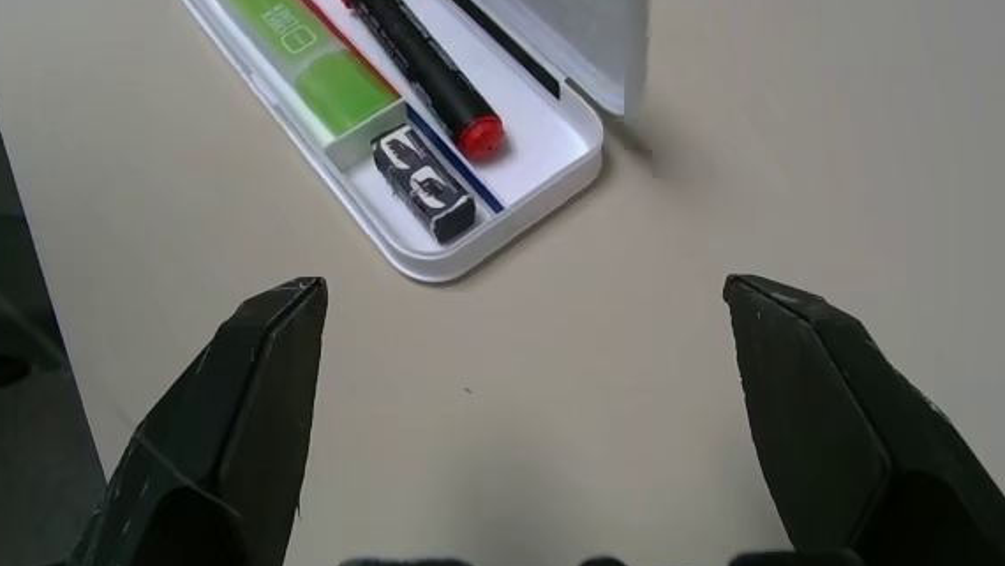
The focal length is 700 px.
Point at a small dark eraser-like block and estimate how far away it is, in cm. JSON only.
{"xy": [406, 164], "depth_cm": 23.3}
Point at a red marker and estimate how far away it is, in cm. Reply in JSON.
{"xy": [418, 55], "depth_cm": 25.2}
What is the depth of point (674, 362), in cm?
21.1
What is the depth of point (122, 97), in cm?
27.1
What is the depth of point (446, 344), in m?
0.22
